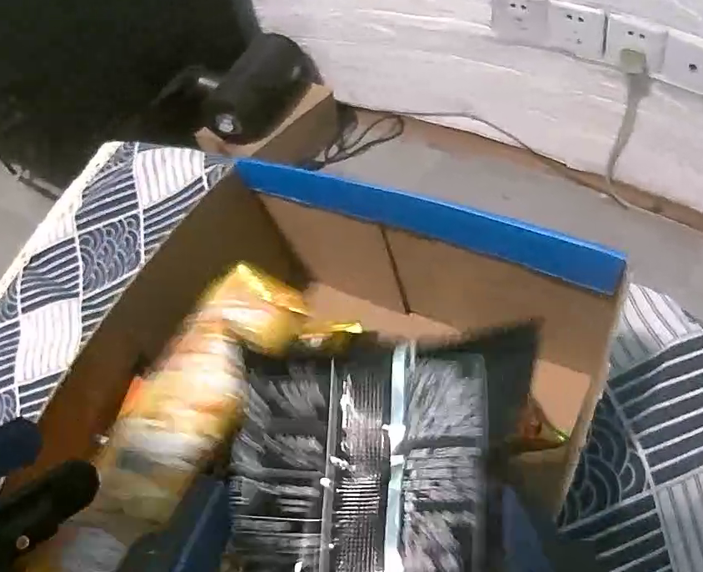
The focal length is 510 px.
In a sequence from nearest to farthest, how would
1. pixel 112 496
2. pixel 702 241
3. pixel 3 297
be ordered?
pixel 112 496 → pixel 3 297 → pixel 702 241

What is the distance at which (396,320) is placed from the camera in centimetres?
32.9

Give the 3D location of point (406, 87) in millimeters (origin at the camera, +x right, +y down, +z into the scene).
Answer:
(98, -370, 901)

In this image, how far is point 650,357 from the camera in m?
0.257

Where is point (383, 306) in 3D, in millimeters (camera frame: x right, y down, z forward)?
(21, 13, 337)

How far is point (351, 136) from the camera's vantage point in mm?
1022

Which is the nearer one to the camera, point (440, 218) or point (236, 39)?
point (440, 218)

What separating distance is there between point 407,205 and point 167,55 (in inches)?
31.30

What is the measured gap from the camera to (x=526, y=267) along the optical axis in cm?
22.5

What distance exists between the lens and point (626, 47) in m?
0.582

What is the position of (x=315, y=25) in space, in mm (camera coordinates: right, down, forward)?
(-69, -496, 884)

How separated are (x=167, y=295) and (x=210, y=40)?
79.5 centimetres

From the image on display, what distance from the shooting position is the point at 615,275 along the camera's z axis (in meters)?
0.193

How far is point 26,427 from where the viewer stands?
15.9cm

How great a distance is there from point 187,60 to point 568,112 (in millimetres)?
674

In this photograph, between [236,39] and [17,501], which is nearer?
[17,501]

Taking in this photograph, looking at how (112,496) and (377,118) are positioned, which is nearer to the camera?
(112,496)

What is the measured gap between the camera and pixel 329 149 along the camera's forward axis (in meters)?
1.020

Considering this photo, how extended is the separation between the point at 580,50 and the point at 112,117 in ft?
2.487

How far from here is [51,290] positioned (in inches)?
17.12

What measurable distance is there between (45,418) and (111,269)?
0.238 meters

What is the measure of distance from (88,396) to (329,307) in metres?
0.170

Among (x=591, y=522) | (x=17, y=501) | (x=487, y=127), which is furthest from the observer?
(x=487, y=127)
